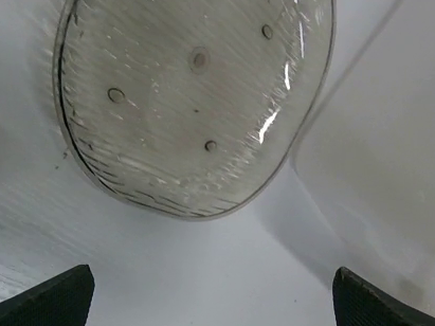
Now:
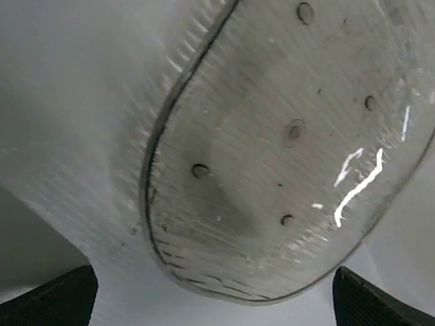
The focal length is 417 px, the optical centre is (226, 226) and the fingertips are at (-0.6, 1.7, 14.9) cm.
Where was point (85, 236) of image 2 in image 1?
[18, 158]
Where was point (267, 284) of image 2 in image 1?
[201, 204]
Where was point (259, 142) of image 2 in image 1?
[167, 69]
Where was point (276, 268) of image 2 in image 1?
[209, 191]
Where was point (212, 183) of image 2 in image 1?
[130, 108]
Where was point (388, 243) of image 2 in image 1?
[312, 164]
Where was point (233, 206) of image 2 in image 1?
[155, 131]
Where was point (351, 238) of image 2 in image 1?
[275, 160]
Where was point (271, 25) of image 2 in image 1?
out of view
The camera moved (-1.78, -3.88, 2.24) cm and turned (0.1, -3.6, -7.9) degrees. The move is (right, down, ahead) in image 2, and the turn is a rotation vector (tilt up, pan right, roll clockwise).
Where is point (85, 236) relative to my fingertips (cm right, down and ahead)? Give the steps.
Same point in image 1: (18, 158)
Lens distortion: small
Without the rotation = (18, 158) rotated by (-0.1, 3.6, 7.9) degrees = (61, 135)
Shift in y = 135 - 236 = -101 px
Pixels from centre = 135 - 226 = -91 px
Depth = (focal length × move down - pixels from centre × move ahead) / shift = (417 × (-3.88) - (-91) × 2.24) / (-101) = (-1617.96 - (-203.84)) / (-101) = -1414.12 / (-101) = 14.0 cm
Right of the camera = (x - centre x) × depth / focal length = (85 - 226) × 14.0 / 417 = -4.7 cm
Down from the camera = (y - centre y) × depth / focal length = (236 - 226) × 14.0 / 417 = 0.3 cm
From the fingertips = (right, down, depth) - fingertips = (-4.7, 0.3, 14.0) - (-0.6, 1.7, 14.9) = (-4.1, -1.4, -0.9) cm
Between the fingers? maybe
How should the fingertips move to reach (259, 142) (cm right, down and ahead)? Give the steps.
Same point in image 1: (167, 69)
Lens distortion: small
Without the rotation = (167, 69) rotated by (-0.1, 3.6, 7.9) degrees = (215, 66)
Shift in y = 66 - 142 = -76 px
Pixels from centre = 66 - 226 = -160 px
Depth = (focal length × move down - pixels from centre × move ahead) / shift = (417 × (-3.88) - (-160) × 2.24) / (-76) = (-1617.96 - (-358.4)) / (-76) = -1259.56 / (-76) = 16.6 cm
Right of the camera = (x - centre x) × depth / focal length = (259 - 226) × 16.6 / 417 = 1.3 cm
Down from the camera = (y - centre y) × depth / focal length = (142 - 226) × 16.6 / 417 = -3.3 cm
From the fingertips = (right, down, depth) - fingertips = (1.3, -3.3, 16.6) - (-0.6, 1.7, 14.9) = (1.9, -5.0, 1.7) cm
Between the fingers? no
